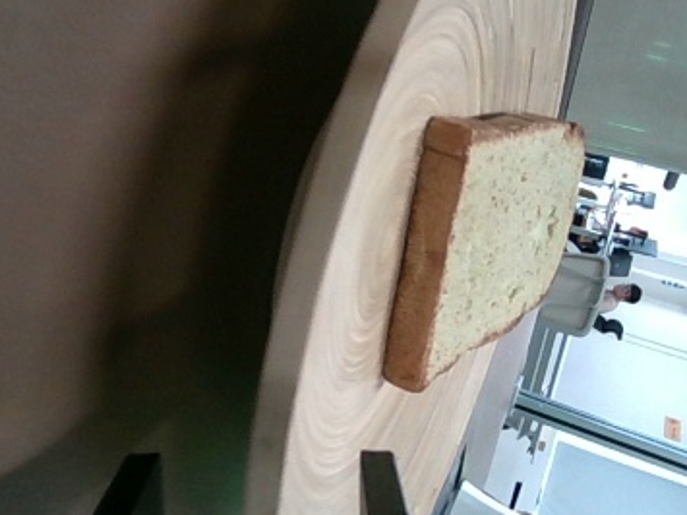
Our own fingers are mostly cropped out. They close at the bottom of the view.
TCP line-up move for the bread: 75 millimeters to the right, then 65 millimeters up.
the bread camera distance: 263 millimeters.
